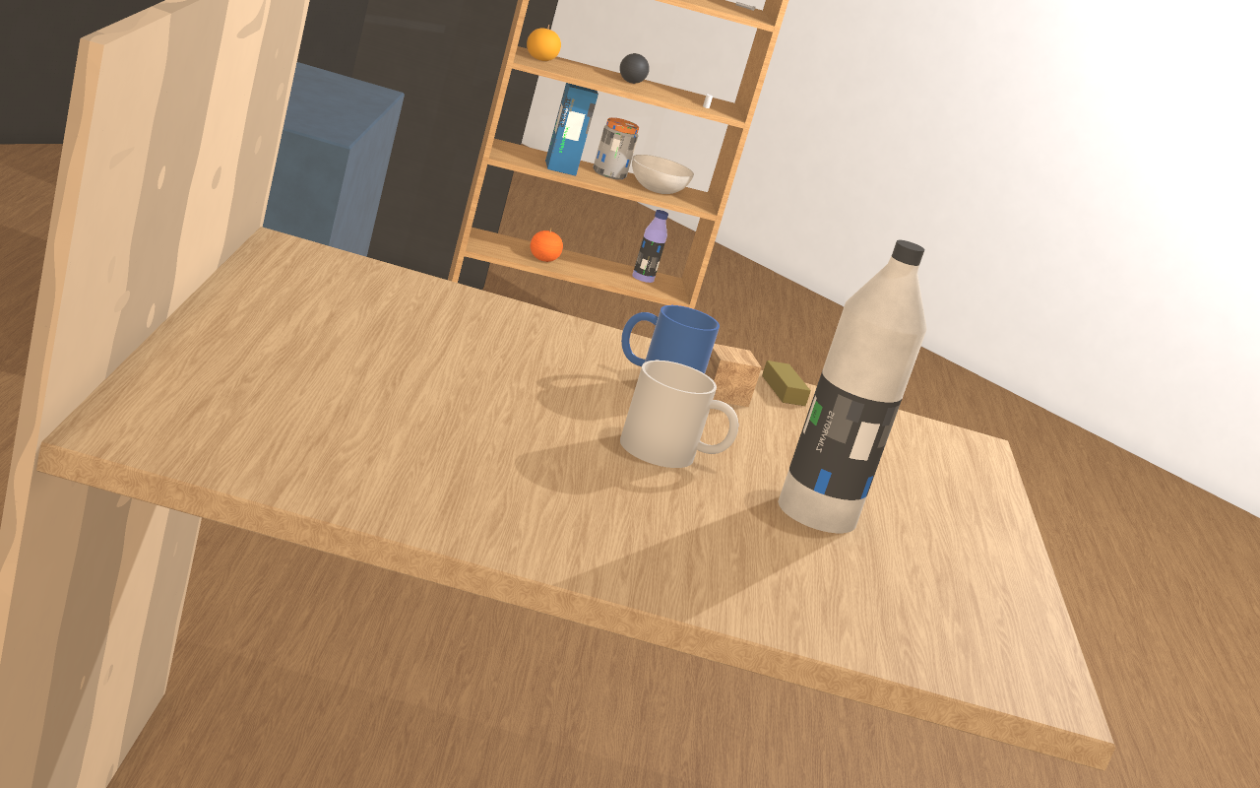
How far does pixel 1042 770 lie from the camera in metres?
3.02

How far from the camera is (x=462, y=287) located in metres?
2.26

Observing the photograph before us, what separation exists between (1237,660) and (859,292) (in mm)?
2220

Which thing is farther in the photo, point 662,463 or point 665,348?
point 665,348

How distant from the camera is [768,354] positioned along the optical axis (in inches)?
183.38

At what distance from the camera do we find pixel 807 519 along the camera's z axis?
186.5 centimetres

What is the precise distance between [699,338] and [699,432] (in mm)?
181

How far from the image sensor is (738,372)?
2125 millimetres

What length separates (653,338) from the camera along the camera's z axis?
2090mm

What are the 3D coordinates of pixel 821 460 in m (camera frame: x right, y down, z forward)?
(0.200, 0.069, 1.843)

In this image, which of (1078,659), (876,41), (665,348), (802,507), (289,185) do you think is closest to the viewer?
(1078,659)

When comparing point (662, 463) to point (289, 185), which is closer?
point (662, 463)

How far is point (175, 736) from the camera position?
2.44 metres

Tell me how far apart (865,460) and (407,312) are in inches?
23.96

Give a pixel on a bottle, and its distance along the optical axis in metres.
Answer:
(857, 397), 1.812 metres

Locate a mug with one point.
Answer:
(672,415)

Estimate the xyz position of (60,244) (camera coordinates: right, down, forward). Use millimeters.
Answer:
(-482, -126, 1496)

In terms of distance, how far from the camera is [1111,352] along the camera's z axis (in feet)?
15.54

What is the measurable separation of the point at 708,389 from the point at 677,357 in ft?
0.46
